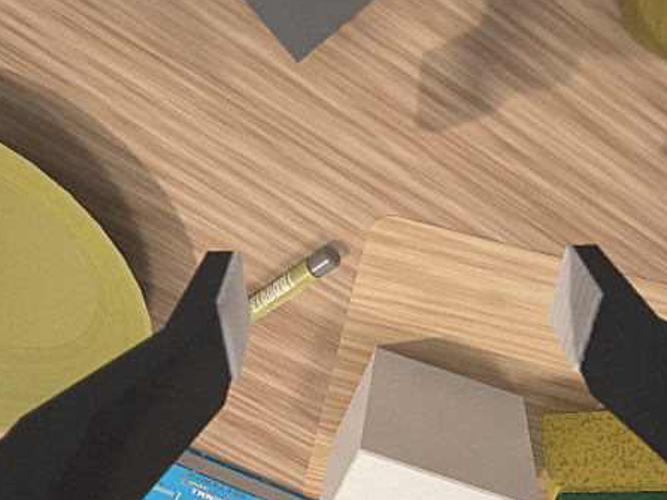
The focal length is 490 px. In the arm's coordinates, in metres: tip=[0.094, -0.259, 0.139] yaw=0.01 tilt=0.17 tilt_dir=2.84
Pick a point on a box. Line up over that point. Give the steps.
Box: at (426, 457)
Spot straight below the gripper: (416, 167)
Offset right in the picture ≈ 0.009 m
Offset up in the picture ≈ -0.091 m
Picture right, in the arm's axes = (cos(yaw), sin(yaw)) = (cos(0.01), sin(0.01)) = (1.000, 0.010)
Picture up, in the arm's axes = (-sin(yaw), cos(yaw)) = (-0.010, 1.000)
Move = offset right × picture right + offset up × picture up = 0.009 × (1.000, 0.010) + (-0.091) × (-0.010, 1.000) = (0.010, -0.091) m
Goal = tip + move = (0.094, -0.259) + (0.010, -0.091) = (0.104, -0.350) m
Length of the move = √(0.010² + (-0.091)²) = 0.092 m
Lined up to begin with (within 0.02 m)? 0.092 ≥ 0.02, so no
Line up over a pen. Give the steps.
Pen: at (294, 281)
Spot straight below the gripper: (416, 167)
Offset right in the picture ≈ -0.043 m
Offset up in the picture ≈ -0.047 m
Picture right, in the arm's axes = (cos(yaw), sin(yaw)) = (cos(0.01), sin(0.01)) = (1.000, 0.010)
Picture up, in the arm's axes = (-sin(yaw), cos(yaw)) = (-0.010, 1.000)
Move = offset right × picture right + offset up × picture up = -0.043 × (1.000, 0.010) + (-0.047) × (-0.010, 1.000) = (-0.043, -0.047) m
Goal = tip + move = (0.094, -0.259) + (-0.043, -0.047) = (0.051, -0.306) m
Length of the move = √((-0.043)² + (-0.047)²) = 0.064 m
Lined up to begin with (within 0.02 m)? 0.064 ≥ 0.02, so no
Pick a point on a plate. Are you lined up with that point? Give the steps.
Plate: at (27, 273)
Spot straight below the gripper: (416, 167)
Offset right in the picture ≈ -0.163 m
Offset up in the picture ≈ -0.057 m
Picture right, in the arm's axes = (cos(yaw), sin(yaw)) = (cos(0.01), sin(0.01)) = (1.000, 0.010)
Picture up, in the arm's axes = (-sin(yaw), cos(yaw)) = (-0.010, 1.000)
Move = offset right × picture right + offset up × picture up = -0.163 × (1.000, 0.010) + (-0.057) × (-0.010, 1.000) = (-0.162, -0.059) m
Goal = tip + move = (0.094, -0.259) + (-0.162, -0.059) = (-0.068, -0.318) m
Length of the move = √((-0.162)² + (-0.059)²) = 0.172 m
Lined up (within 0.02 m)? 0.172 ≥ 0.02, so no
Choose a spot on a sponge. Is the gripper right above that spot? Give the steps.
Sponge: at (615, 484)
Spot straight below the gripper: (416, 167)
Offset right in the picture ≈ 0.079 m
Offset up in the picture ≈ -0.108 m
Picture right, in the arm's axes = (cos(yaw), sin(yaw)) = (cos(0.01), sin(0.01)) = (1.000, 0.010)
Picture up, in the arm's axes = (-sin(yaw), cos(yaw)) = (-0.010, 1.000)
Move = offset right × picture right + offset up × picture up = 0.079 × (1.000, 0.010) + (-0.108) × (-0.010, 1.000) = (0.080, -0.107) m
Goal = tip + move = (0.094, -0.259) + (0.080, -0.107) = (0.174, -0.366) m
Length of the move = √(0.080² + (-0.107)²) = 0.134 m
Lined up (within 0.02 m)? 0.134 ≥ 0.02, so no
